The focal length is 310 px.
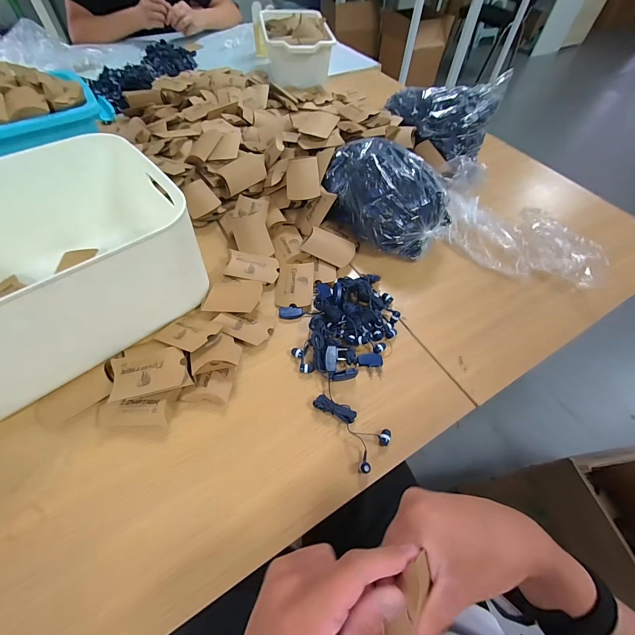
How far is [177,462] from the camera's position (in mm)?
360

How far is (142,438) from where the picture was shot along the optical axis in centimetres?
36.3

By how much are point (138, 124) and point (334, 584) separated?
90.5cm

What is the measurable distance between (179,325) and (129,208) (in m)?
0.26

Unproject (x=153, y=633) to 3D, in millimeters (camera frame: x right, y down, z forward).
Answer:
(-150, 289, 284)

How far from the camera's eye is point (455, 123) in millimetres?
637

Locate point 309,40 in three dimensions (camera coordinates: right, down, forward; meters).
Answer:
(-0.024, -0.801, 0.899)

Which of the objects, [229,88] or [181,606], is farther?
[229,88]

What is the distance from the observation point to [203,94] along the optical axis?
792 mm

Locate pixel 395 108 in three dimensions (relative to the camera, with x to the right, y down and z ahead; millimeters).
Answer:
(173, -465, 691)

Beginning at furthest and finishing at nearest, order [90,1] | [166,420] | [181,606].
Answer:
[90,1], [166,420], [181,606]

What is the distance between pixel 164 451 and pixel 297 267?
31.5cm

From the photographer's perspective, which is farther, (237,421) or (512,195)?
(512,195)

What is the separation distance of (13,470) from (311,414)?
335 millimetres

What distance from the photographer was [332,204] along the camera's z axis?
0.54 meters

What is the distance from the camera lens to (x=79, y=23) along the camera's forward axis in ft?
3.96

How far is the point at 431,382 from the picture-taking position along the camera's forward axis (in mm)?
422

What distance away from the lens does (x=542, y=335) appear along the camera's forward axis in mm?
515

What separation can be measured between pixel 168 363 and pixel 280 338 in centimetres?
14.9

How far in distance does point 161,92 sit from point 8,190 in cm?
54.4

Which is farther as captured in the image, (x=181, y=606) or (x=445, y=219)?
(x=445, y=219)

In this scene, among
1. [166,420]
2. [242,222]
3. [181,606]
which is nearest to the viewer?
[181,606]

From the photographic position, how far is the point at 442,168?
0.65 m
